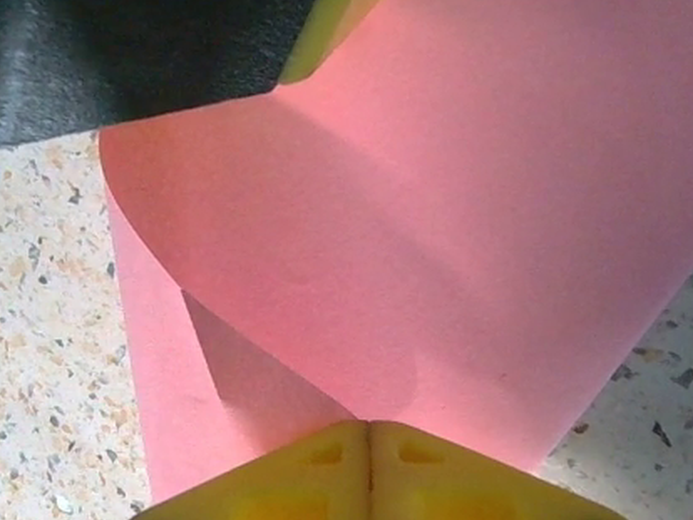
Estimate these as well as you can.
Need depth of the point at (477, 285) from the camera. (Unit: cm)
roughly 11.1 centimeters
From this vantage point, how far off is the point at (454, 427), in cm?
roughly 11.7 centimeters
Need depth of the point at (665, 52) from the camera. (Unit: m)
roughly 0.093 meters
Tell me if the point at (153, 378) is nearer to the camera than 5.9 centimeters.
no
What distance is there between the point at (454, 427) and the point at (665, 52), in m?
roughly 0.070 meters
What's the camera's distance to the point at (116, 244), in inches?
roughly 5.4 inches
